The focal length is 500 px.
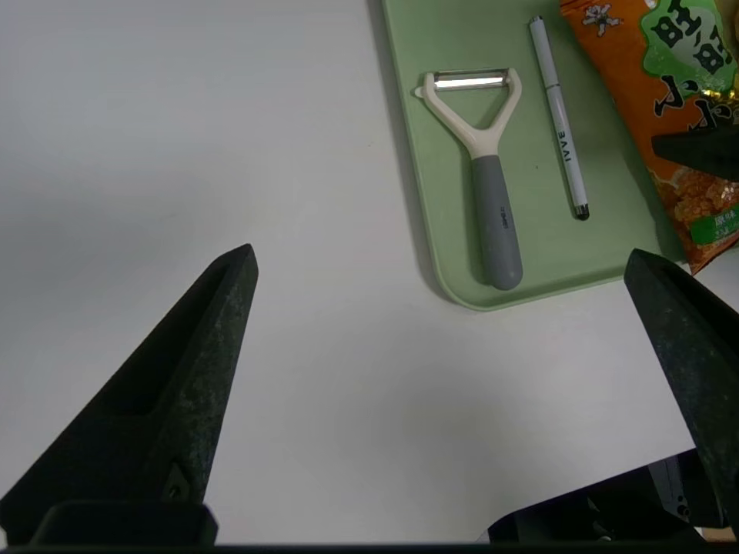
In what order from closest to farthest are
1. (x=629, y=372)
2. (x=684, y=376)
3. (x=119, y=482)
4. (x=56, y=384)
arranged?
(x=119, y=482) < (x=684, y=376) < (x=56, y=384) < (x=629, y=372)

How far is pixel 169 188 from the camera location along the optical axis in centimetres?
29.3

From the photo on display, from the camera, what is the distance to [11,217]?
279 mm

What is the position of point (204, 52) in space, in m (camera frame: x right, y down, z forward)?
(-0.096, -0.131, 0.297)

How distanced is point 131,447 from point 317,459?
0.822ft

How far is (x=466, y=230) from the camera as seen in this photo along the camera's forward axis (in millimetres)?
321

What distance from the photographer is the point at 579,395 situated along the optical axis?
0.34 meters

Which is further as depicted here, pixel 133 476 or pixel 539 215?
pixel 539 215

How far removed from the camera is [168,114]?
0.961 feet

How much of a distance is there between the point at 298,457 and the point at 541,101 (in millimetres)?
281

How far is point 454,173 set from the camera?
12.59 inches

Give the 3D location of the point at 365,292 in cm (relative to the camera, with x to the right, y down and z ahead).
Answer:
(-0.2, 0.9, 31.2)

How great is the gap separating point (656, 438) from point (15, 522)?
0.39 m

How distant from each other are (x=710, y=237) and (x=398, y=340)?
0.22 m

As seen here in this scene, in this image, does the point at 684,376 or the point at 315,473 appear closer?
the point at 684,376

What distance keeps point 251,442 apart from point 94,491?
0.810ft

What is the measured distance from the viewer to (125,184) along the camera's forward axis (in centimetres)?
28.9

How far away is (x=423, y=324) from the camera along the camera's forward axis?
12.53 inches

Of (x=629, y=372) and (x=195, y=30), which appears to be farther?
(x=629, y=372)

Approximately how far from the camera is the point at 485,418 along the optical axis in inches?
12.80

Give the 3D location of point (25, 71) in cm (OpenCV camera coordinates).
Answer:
(-18.7, -11.1, 28.1)

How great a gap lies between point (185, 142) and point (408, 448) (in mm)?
230

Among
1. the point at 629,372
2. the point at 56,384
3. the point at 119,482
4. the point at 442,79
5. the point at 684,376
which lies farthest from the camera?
the point at 629,372
